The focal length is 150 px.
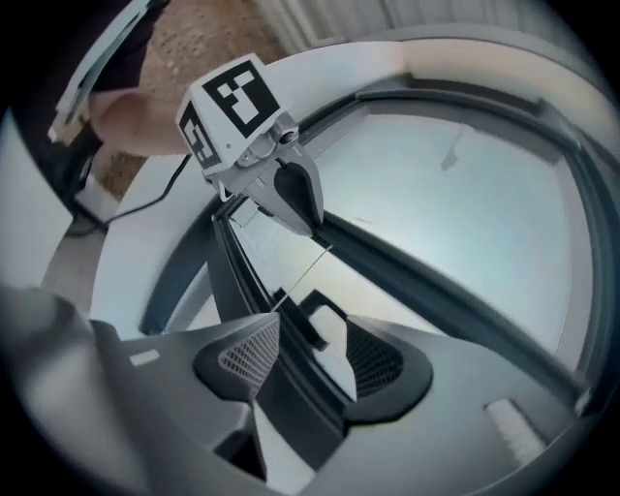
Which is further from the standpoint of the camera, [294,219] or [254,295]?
[254,295]

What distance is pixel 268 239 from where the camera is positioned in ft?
1.19

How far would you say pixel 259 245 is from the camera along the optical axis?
36.7cm

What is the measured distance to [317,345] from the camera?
0.17m

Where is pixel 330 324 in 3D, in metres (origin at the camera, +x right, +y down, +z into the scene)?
(0.025, 0.117, 0.193)

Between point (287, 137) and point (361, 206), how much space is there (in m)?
0.21

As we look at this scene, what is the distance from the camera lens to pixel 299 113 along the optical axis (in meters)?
0.44

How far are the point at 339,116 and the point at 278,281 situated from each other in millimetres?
612

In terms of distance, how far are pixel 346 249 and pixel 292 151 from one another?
0.13 meters

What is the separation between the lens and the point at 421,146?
295 mm

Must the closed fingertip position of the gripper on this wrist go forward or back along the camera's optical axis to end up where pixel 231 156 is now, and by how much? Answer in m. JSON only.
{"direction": "back", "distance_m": 0.020}

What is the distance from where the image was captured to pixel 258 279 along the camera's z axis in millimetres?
246

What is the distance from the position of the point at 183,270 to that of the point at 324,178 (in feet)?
1.95

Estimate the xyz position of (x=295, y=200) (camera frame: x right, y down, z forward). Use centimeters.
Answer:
(-2.4, -6.0, 19.8)

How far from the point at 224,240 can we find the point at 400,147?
0.53m

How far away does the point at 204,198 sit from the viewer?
410 mm

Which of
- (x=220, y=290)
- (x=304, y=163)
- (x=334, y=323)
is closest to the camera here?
(x=304, y=163)

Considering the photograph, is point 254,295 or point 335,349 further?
point 254,295

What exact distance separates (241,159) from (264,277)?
21.4 centimetres

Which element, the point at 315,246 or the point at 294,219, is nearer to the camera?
the point at 294,219

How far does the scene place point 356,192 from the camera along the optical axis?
313 mm

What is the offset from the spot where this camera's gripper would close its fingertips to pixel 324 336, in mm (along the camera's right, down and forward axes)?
(22, 78, 75)

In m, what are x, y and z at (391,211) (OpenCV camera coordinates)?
(0.149, -0.059, 0.253)

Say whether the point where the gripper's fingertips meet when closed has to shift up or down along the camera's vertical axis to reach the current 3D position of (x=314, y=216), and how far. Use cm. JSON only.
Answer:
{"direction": "up", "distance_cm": 8.9}

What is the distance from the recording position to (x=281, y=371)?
13.8cm

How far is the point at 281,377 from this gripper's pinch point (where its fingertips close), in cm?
11.8

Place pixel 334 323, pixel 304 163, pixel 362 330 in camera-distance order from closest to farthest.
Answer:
pixel 362 330 < pixel 304 163 < pixel 334 323
